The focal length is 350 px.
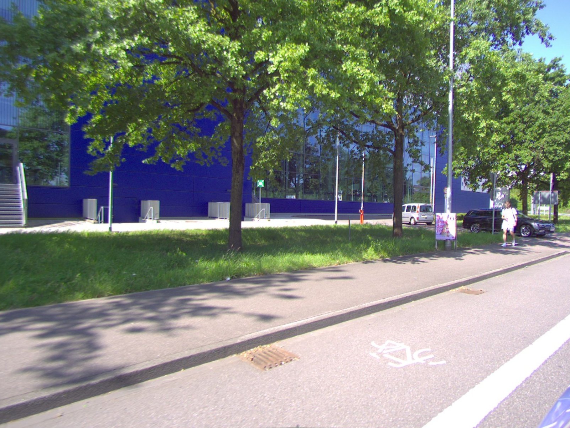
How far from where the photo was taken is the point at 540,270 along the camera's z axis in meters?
8.96

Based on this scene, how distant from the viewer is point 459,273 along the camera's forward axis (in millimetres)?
7935

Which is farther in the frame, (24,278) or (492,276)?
(492,276)

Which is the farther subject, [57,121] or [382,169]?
[57,121]

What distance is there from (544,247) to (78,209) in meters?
23.1

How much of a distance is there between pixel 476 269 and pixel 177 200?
793 inches

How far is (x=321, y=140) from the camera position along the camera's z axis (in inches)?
705

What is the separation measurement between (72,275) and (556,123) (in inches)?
1250

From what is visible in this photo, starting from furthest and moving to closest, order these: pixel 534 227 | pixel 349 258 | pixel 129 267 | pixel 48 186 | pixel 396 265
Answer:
pixel 48 186, pixel 534 227, pixel 349 258, pixel 396 265, pixel 129 267

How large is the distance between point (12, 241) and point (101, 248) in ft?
7.18

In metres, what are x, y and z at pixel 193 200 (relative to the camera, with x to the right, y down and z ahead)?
(-6.40, -0.89, 25.22)

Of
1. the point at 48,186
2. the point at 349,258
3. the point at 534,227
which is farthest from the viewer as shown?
the point at 48,186

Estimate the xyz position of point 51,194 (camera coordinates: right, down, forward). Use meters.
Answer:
(-12.89, -1.03, 19.97)

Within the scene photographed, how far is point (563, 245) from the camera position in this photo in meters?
15.1

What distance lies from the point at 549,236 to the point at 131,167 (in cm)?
2437

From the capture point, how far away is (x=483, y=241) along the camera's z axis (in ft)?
46.8

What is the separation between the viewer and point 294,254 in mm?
9287

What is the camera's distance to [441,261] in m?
9.31

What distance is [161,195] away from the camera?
78.0 ft

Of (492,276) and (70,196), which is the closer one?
(492,276)

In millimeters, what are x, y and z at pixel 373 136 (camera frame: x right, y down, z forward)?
(4254, -3565, 16768)

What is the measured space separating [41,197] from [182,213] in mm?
7999

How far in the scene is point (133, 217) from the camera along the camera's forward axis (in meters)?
22.7
